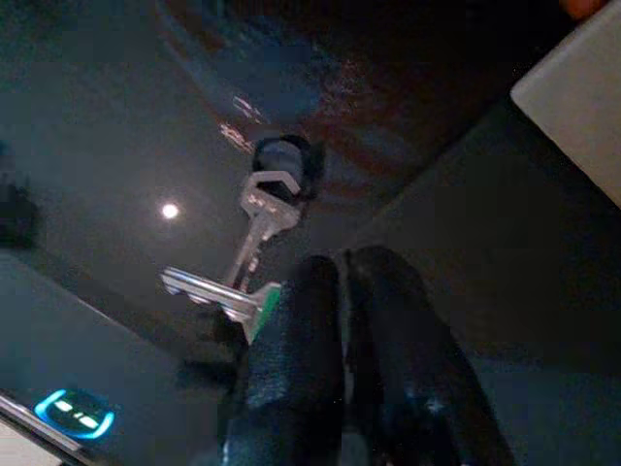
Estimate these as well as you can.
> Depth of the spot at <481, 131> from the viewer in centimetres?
Roughly 15.7 centimetres
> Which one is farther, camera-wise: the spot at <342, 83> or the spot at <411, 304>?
The spot at <342, 83>
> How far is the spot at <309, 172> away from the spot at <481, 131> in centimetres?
Roughly 7.2 centimetres
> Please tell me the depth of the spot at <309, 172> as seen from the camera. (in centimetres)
Roughly 14.9 centimetres
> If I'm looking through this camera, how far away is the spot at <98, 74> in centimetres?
Roughly 14.2 centimetres
